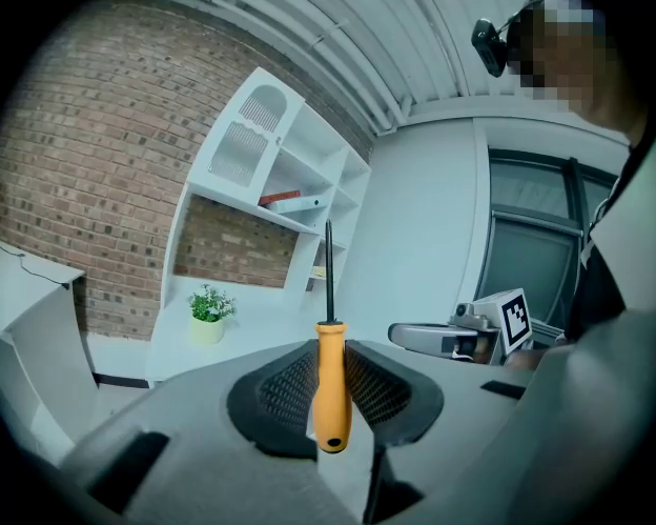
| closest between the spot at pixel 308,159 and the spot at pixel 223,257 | spot at pixel 223,257 |
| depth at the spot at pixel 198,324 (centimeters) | 41.1 |
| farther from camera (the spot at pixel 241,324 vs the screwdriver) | spot at pixel 241,324 |
